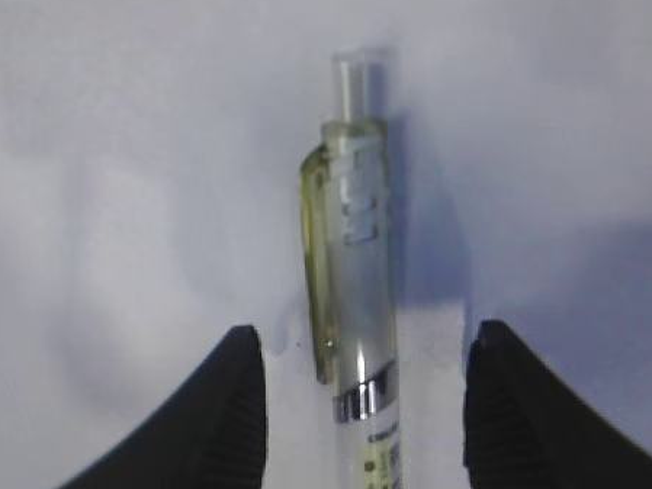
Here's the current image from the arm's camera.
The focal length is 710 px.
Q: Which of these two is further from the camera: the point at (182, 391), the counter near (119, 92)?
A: The counter near (119, 92).
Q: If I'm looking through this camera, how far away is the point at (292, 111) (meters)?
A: About 0.123 meters.
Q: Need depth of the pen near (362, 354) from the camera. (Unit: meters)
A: About 0.124 meters.
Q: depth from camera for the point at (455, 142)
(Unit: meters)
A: About 0.118 meters.
